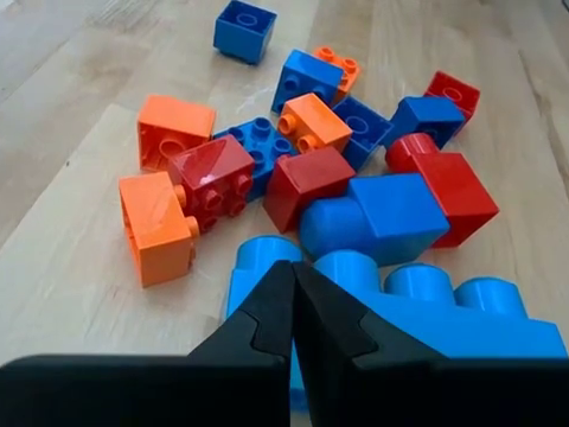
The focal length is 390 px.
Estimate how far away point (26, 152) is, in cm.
17.9
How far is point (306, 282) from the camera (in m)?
0.09
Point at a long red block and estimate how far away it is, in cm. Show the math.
Position in the image: (414, 155)
Edges: (412, 134), (470, 235)
Span in pixels = sqrt((470 - 412)^2 + (235 - 134)^2) = 116 px
Physical span: about 5.7 cm
Depth = focal length * physical span / span in pixels = 390 * 5.7 / 116 = 19.2 cm
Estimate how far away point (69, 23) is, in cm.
24.0
